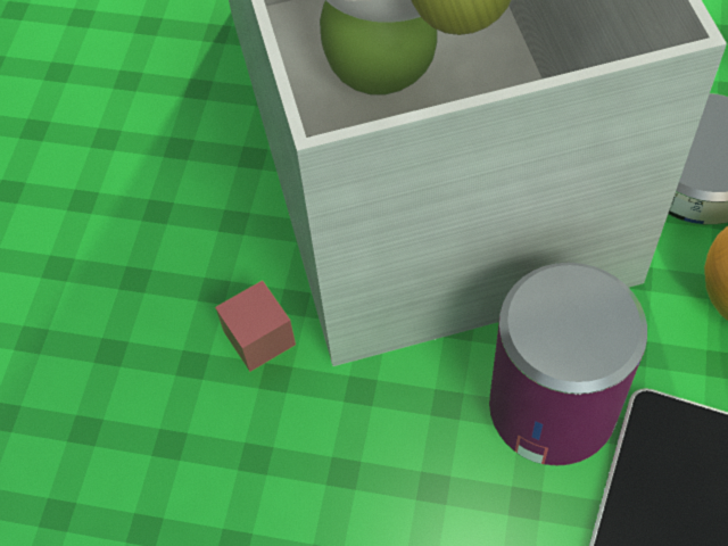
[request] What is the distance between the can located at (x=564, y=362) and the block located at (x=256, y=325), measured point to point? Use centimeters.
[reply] Approximately 19.4 cm.
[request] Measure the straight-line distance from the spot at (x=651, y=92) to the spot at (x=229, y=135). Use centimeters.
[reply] Approximately 33.4 cm.
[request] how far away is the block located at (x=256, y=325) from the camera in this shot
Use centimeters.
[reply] Approximately 65.6 cm.
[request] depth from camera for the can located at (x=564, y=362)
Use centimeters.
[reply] Approximately 55.1 cm.
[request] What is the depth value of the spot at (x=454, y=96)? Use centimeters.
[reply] Approximately 77.2 cm.
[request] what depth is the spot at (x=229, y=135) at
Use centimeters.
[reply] Approximately 76.7 cm.
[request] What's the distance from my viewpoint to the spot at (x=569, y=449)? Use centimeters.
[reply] Approximately 61.3 cm.
